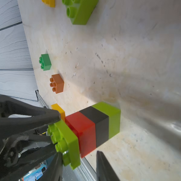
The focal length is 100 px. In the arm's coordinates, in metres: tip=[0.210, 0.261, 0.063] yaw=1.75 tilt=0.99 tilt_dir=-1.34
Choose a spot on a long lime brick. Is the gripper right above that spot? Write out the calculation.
Long lime brick: pixel (70, 141)
Going straight down, the gripper lands at: (82, 153)
Offset right in the picture ≈ -0.003 m
Offset up in the picture ≈ 0.020 m
Picture right, in the arm's axes = (cos(yaw), sin(yaw)) = (cos(1.75), sin(1.75)) = (-0.178, 0.984)
Picture up, in the arm's axes = (-sin(yaw), cos(yaw)) = (-0.984, -0.178)
Move = offset right × picture right + offset up × picture up = -0.003 × (-0.178, 0.984) + 0.020 × (-0.984, -0.178) = (-0.019, -0.007) m
New position = tip + move = (0.210, 0.261) + (-0.019, -0.007) = (0.191, 0.254) m
Distance to move = √((-0.019)² + (-0.007)²) = 0.02025 m
Lined up (within 0.02 m)? 0.02025 ≥ 0.02, so no
